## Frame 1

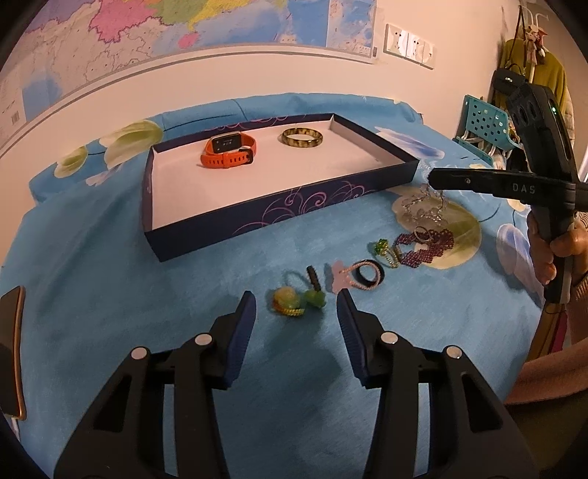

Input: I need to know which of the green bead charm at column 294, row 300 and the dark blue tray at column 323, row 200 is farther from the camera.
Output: the dark blue tray
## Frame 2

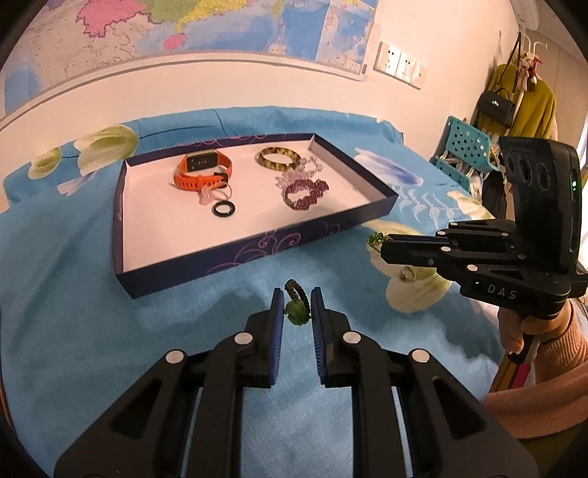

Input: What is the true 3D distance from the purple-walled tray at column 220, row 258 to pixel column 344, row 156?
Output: roughly 24.1cm
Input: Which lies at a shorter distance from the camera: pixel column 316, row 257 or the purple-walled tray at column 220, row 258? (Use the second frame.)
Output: the purple-walled tray at column 220, row 258
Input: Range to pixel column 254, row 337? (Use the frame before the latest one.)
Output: roughly 12.2cm
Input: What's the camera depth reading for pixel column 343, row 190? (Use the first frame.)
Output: roughly 20.4cm
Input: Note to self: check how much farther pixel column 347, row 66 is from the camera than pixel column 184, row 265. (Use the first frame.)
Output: roughly 24.6cm
